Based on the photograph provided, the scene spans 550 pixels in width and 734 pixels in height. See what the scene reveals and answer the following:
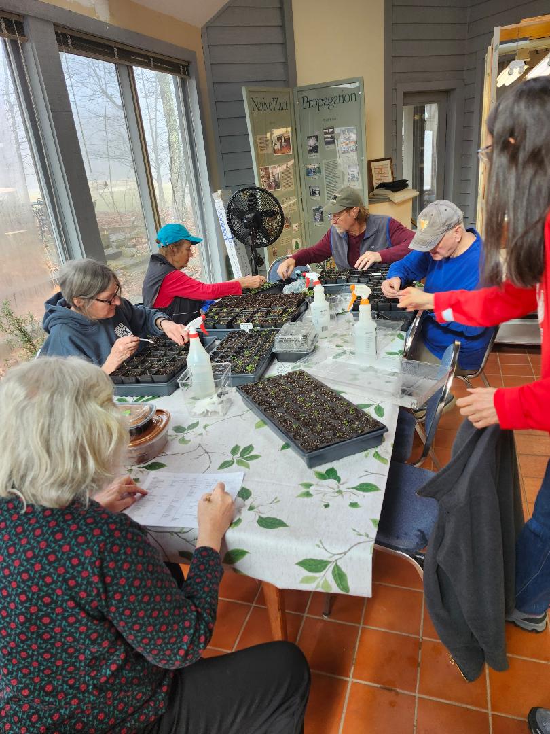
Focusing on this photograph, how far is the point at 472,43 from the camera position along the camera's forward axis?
5059 millimetres

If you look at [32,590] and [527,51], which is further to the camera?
[527,51]

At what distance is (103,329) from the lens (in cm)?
221

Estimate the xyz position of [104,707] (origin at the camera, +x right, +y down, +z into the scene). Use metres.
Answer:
(-0.33, 0.66, 0.88)

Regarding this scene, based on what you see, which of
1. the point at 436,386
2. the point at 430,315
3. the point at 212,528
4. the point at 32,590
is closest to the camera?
the point at 32,590

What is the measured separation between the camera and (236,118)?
467 centimetres

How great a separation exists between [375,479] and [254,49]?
4.89 metres

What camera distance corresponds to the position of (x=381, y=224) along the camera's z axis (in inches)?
130

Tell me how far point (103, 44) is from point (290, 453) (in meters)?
3.39

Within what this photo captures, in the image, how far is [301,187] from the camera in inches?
198

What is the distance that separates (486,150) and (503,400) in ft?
2.00

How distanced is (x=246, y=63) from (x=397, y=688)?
203 inches

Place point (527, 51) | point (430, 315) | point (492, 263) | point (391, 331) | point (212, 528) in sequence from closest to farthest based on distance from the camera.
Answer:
point (212, 528) < point (492, 263) < point (391, 331) < point (430, 315) < point (527, 51)

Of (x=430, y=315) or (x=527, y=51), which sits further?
(x=527, y=51)

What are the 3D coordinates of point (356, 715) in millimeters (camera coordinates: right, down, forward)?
(246, 1053, 1383)

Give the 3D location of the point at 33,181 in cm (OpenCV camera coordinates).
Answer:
(-151, -116, 286)

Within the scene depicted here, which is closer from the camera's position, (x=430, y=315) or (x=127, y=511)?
(x=127, y=511)

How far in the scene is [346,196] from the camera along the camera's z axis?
10.1 ft

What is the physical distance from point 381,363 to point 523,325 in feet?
8.43

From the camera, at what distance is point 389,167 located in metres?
5.17

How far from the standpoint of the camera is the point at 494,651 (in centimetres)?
113

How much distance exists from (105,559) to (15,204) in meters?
2.65

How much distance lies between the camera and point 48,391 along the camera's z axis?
2.83ft
